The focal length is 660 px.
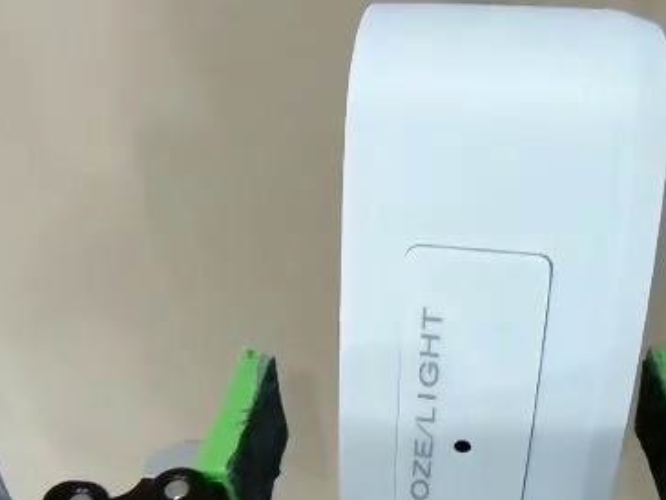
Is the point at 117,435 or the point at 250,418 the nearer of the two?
the point at 250,418

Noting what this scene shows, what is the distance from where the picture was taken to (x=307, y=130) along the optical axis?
162 mm

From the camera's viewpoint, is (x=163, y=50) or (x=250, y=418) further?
(x=163, y=50)

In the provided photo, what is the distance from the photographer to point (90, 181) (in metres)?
0.176

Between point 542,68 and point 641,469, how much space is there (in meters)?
0.139

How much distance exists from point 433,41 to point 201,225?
9.9 centimetres

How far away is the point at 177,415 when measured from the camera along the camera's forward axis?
190mm

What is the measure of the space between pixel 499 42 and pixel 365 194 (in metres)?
0.029

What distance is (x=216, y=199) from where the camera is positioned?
0.560ft

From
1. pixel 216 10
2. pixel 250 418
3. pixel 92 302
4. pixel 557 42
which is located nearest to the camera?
pixel 557 42

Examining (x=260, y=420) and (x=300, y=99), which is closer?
(x=260, y=420)

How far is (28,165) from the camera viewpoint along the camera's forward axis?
0.178 m

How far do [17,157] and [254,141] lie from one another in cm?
7.4

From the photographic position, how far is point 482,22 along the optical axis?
0.298 ft

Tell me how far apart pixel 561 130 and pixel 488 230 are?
18 millimetres

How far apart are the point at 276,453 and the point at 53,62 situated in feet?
0.390

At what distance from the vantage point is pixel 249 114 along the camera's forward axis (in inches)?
6.43

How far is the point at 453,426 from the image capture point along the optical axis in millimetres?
100

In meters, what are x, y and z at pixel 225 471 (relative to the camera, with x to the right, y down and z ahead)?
(-0.019, 0.037, 0.106)

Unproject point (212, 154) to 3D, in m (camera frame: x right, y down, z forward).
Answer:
(-0.031, -0.024, 0.168)

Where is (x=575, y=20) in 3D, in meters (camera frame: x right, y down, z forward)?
(0.035, -0.034, 0.089)

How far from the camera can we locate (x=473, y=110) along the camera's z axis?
0.088 meters

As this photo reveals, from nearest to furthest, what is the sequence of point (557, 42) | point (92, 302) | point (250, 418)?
1. point (557, 42)
2. point (250, 418)
3. point (92, 302)
